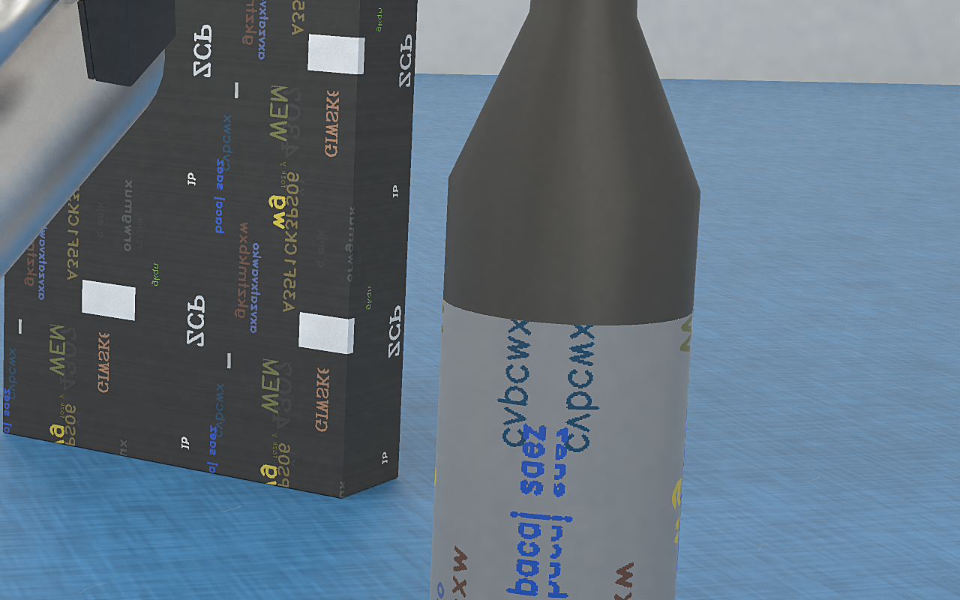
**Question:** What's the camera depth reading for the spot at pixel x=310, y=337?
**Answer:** 101cm

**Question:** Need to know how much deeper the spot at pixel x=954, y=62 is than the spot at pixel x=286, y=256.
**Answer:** 326cm

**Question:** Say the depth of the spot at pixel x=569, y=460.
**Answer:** 64cm

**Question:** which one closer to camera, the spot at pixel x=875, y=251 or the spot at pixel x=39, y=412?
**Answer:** The spot at pixel x=39, y=412

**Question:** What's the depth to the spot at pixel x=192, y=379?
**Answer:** 104cm

